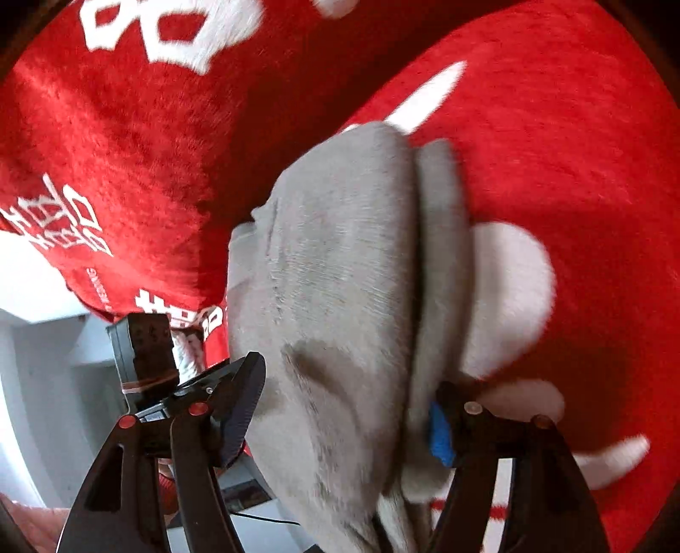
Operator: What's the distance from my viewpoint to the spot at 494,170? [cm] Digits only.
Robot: 9.6
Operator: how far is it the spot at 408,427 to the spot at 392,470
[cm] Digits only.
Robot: 2.6
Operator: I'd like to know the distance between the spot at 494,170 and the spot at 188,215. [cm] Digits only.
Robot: 29.1
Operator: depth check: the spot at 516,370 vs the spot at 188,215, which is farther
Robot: spot at 188,215
